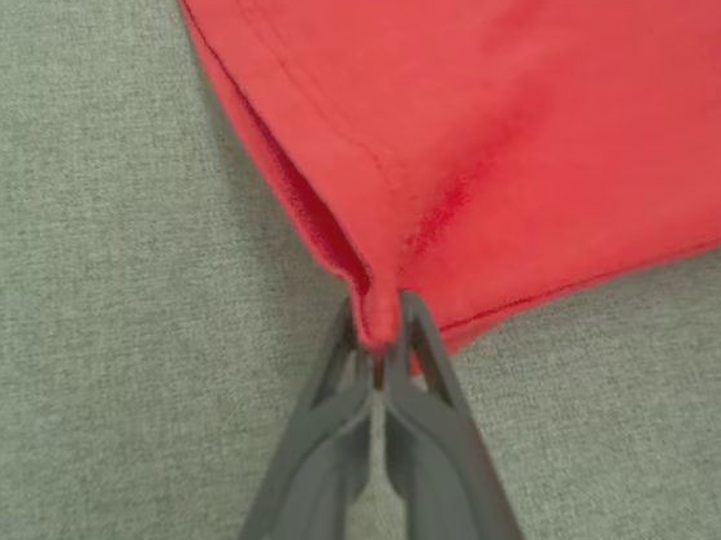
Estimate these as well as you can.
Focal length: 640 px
Question: how far is it the garment seen at <581, 31> to the point at <173, 486>
[cm] Answer in JSON.
Answer: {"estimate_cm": 16.6}

Question: Distance of the point at <247, 462> from the lens in cm? Answer in JSON.
Answer: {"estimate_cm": 12.8}

Question: Say how far the point at <311, 251> is from the point at <472, 26>. [cm] Answer in JSON.
Answer: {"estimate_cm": 9.3}

Question: Based on this photo, what's the distance between the point at <25, 52> and the point at <628, 297> in cm? Answer in JSON.
Answer: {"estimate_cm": 16.7}

